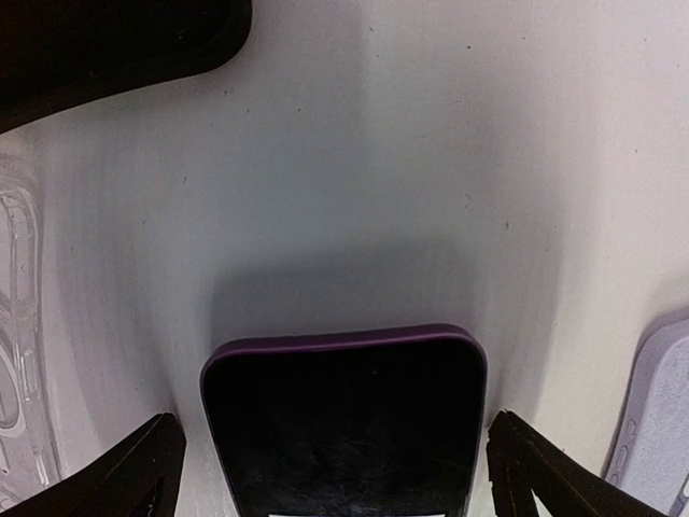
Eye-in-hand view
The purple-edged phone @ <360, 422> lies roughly 0.6 inches from the fingertips.
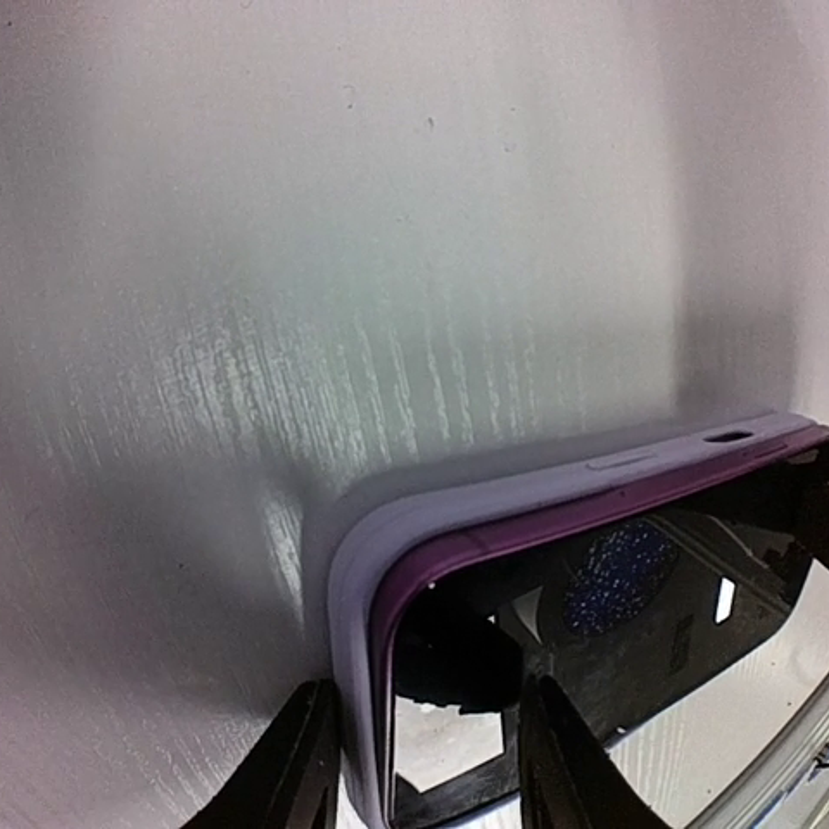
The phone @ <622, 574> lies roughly 1.7 inches from the fingertips.
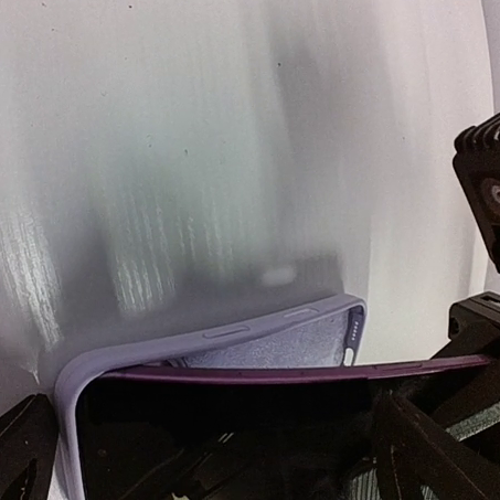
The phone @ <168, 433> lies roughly 0.5 inches from the fingertips.
